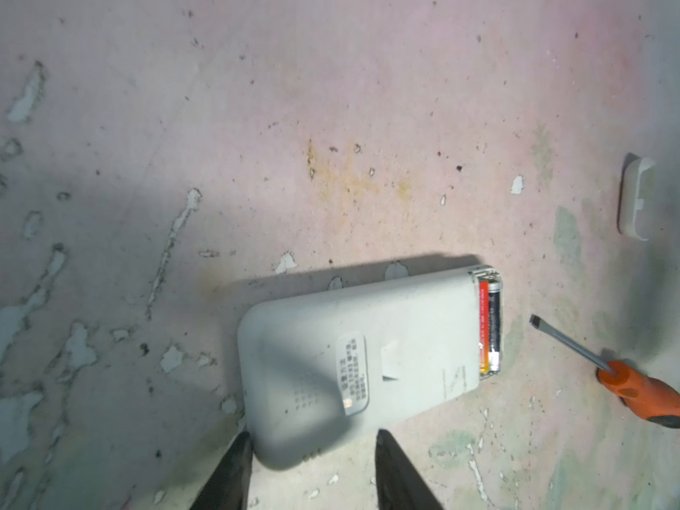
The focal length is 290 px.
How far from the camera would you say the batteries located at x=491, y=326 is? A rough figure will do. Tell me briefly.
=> The estimated depth of the batteries located at x=491, y=326 from the camera is 15 centimetres.
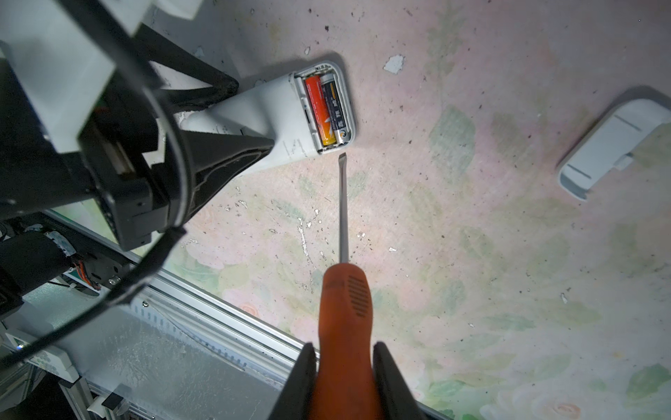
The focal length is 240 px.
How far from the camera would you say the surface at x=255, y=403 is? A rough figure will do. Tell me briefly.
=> The estimated depth of the surface at x=255, y=403 from the camera is 42 centimetres.
